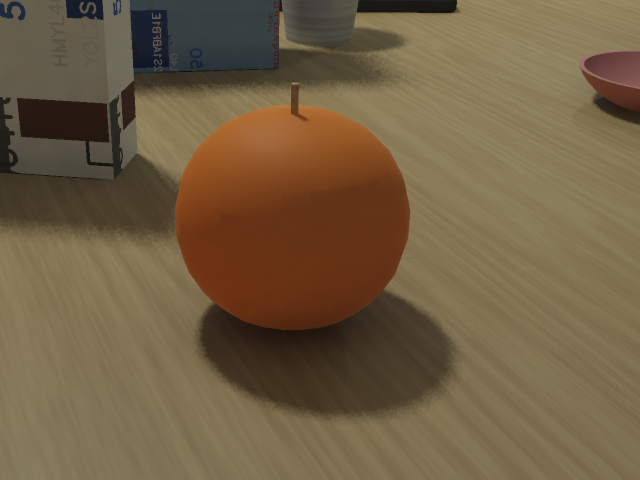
1. what is distance of point column 10, row 14 to the camera
I need it in millimeters.
439
2. how about point column 42, row 164, is it farther than 720 millimetres from the camera
No.
3. hey which is further back, point column 206, row 286 or point column 276, row 466
point column 206, row 286
4. Find the real distance, not the image one, between point column 10, row 14 and point column 124, row 430. I need it in millimeters.
229
5. Can you measure point column 510, row 459 to point column 42, row 164? I need it in millimeters.
279
